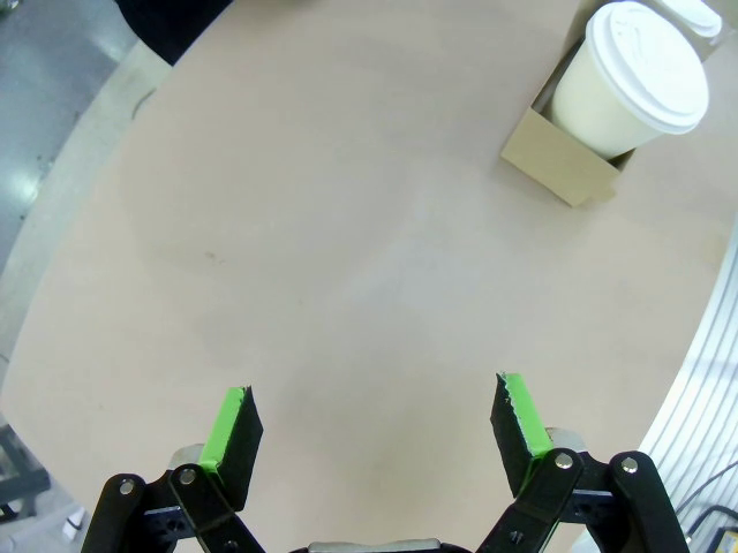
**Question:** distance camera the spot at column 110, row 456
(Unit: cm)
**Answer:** Somewhere near 34 centimetres.

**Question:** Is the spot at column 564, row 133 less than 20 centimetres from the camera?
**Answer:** No

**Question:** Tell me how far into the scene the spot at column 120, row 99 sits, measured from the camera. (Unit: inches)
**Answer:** Its depth is about 51 inches.

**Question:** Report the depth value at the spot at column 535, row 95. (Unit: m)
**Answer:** The spot at column 535, row 95 sits about 0.36 metres away.

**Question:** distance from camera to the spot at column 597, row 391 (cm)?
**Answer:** Looks like 33 centimetres.

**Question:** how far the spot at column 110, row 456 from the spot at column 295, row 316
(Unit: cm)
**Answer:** Close to 25 centimetres.

